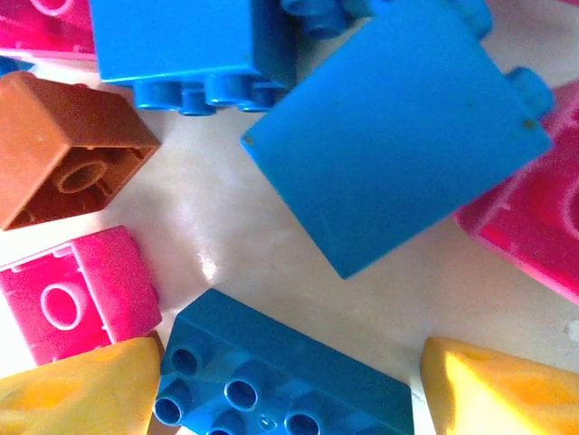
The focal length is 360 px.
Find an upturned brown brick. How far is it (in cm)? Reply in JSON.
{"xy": [68, 149], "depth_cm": 7.3}
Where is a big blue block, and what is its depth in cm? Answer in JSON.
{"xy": [398, 127], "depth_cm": 5.6}
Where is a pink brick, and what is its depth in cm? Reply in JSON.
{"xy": [77, 294], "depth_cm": 9.3}
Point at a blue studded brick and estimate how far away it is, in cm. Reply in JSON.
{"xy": [281, 381], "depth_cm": 8.6}
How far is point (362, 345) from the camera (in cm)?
9.8
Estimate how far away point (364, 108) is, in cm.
5.6
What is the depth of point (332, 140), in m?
0.059
